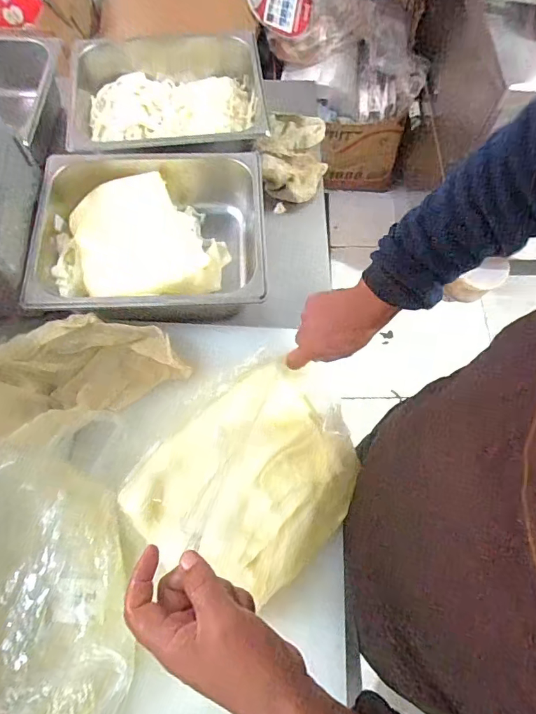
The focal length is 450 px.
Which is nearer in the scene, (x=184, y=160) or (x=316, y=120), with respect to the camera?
(x=184, y=160)

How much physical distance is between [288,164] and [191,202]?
183 mm

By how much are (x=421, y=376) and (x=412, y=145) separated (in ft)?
2.468

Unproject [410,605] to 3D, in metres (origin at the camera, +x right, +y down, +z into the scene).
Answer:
(0.149, 0.260, 0.467)

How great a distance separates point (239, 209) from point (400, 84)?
0.960 m

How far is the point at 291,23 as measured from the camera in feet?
4.376

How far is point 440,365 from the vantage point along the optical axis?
1.528m

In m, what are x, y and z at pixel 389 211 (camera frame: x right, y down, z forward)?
(0.442, -0.527, 1.618)

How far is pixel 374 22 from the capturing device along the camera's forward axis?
4.341 ft

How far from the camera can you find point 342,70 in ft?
4.542

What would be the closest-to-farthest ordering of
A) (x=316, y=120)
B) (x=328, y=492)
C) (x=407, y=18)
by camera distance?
(x=328, y=492) < (x=316, y=120) < (x=407, y=18)

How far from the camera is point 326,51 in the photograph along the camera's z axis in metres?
1.340

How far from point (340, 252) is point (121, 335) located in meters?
1.184

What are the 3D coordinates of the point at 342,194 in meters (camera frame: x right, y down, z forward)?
(0.270, -0.593, 1.627)

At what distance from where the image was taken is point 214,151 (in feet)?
2.333

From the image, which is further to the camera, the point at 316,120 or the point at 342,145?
the point at 342,145

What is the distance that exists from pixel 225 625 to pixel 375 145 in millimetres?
1479

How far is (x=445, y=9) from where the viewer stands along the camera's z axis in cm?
128.3

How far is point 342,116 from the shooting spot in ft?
5.025

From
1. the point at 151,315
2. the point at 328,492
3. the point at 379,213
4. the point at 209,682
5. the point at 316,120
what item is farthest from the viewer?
the point at 379,213

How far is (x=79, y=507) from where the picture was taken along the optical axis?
21.45 inches

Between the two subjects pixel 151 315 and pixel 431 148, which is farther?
pixel 431 148

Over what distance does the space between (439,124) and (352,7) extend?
42.8 centimetres
